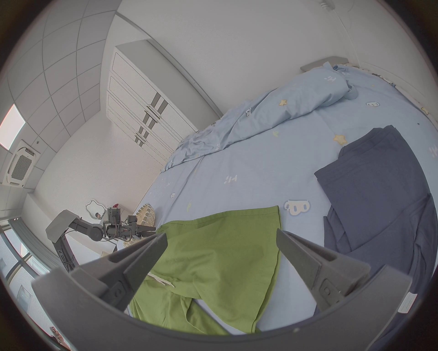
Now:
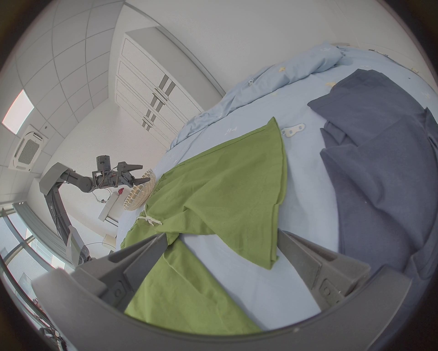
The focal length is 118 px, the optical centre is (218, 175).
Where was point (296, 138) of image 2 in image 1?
[300, 220]
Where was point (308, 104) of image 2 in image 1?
[316, 174]
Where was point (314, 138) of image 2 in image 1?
[317, 227]
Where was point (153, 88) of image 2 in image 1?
[145, 105]
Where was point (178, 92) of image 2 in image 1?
[171, 111]
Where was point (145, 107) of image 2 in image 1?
[138, 124]
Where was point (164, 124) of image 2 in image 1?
[158, 141]
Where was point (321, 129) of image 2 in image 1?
[325, 219]
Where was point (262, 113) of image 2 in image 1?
[263, 165]
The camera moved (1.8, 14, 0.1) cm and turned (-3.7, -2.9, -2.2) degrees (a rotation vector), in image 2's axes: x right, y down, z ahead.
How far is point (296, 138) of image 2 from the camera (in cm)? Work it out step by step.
In image 1: (300, 220)
Lens distortion: too large to triangulate
Depth by eye ≈ 17.4 cm
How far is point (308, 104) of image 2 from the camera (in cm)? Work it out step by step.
In image 1: (316, 174)
Lens distortion: too large to triangulate
Depth by eye ≈ 18.7 cm
